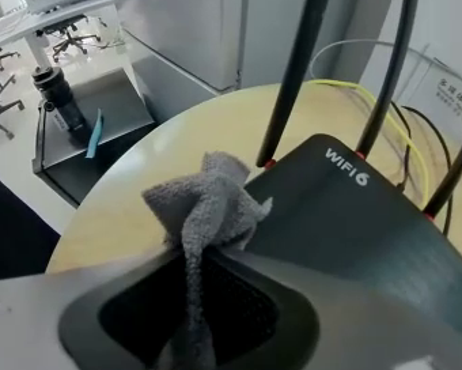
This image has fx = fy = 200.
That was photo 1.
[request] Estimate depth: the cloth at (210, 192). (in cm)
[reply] Approximately 11.2 centimetres
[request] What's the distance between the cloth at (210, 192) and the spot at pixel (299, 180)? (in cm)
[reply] Approximately 7.0 centimetres
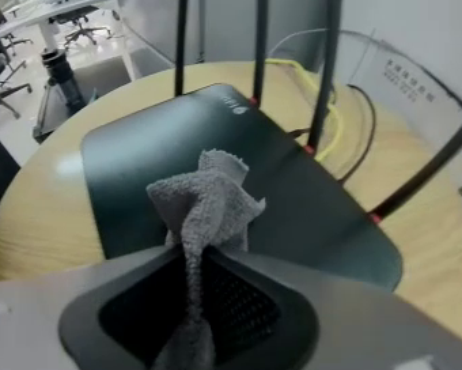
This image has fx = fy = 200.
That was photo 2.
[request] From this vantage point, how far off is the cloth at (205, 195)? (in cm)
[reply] Approximately 11.0 centimetres
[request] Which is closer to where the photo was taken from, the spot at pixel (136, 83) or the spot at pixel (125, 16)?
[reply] The spot at pixel (136, 83)
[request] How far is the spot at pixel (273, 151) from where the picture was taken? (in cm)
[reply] Approximately 16.9 centimetres
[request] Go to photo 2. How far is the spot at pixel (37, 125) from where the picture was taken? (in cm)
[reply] Approximately 47.4 centimetres
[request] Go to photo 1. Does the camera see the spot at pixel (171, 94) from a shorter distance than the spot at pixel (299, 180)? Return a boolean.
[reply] False
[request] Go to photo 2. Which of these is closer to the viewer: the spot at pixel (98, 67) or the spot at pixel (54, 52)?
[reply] The spot at pixel (54, 52)
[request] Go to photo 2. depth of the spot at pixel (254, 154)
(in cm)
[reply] Approximately 16.6 centimetres
